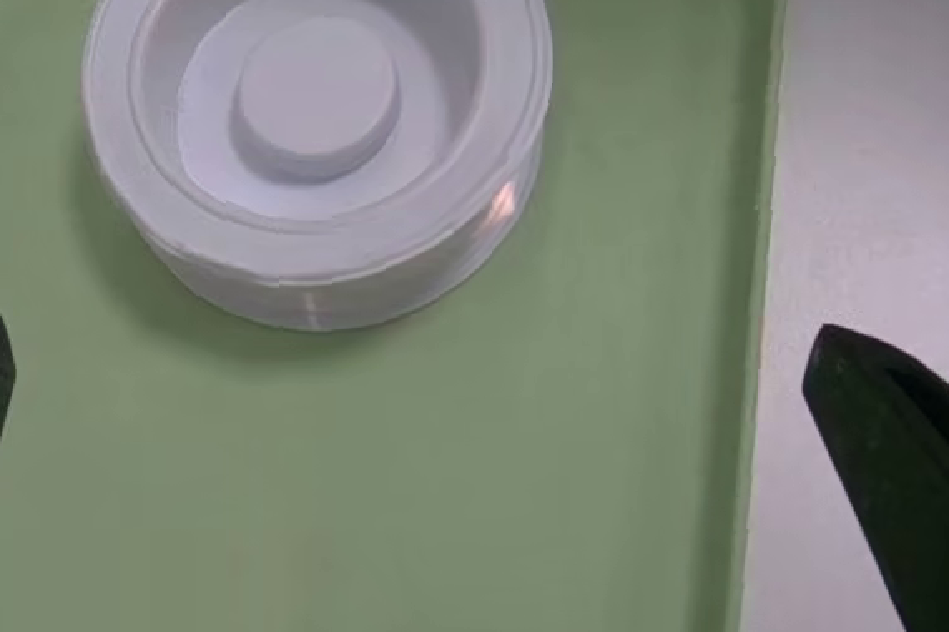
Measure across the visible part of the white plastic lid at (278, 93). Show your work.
Actual size ≈ 10.5 cm
Edges: (83, 93), (549, 93)
Size in the image = 549 - 83 = 466 px
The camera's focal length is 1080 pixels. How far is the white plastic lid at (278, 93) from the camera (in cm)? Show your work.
Distance = focal length * actual size / size in the image = 1080 * 10.5 / 466 = 24.3 cm
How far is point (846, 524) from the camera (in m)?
0.232
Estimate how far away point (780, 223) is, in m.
0.251
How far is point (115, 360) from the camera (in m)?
0.265
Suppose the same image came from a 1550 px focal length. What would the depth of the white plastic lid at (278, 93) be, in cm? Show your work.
Distance = focal length * actual size / size in the image = 1550 * 10.5 / 466 = 34.9 cm
